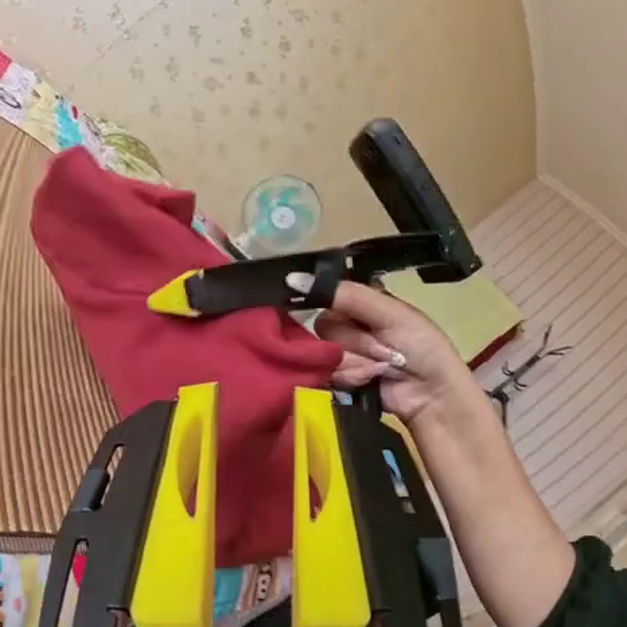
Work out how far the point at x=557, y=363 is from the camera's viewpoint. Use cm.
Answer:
295.6
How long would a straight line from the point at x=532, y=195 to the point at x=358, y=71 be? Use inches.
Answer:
96.4
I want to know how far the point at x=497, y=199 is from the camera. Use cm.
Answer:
370.1
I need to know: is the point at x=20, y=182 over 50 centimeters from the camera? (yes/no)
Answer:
Yes.
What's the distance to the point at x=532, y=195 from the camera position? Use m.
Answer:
3.626
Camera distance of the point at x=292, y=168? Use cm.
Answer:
242.6
